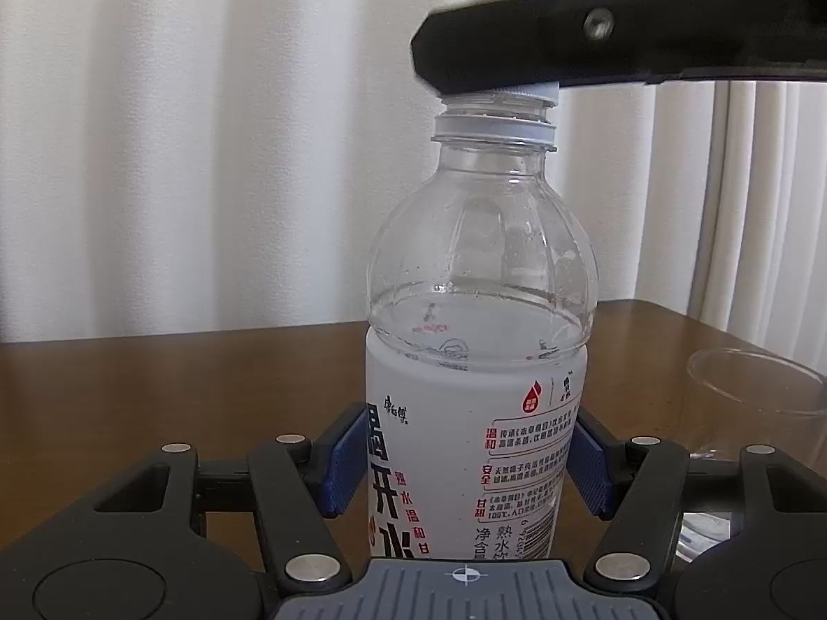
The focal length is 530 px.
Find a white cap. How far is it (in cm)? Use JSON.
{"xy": [468, 115], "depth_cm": 11.2}
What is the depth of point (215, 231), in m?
0.440
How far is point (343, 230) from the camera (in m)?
0.497
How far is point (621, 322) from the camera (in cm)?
55.3
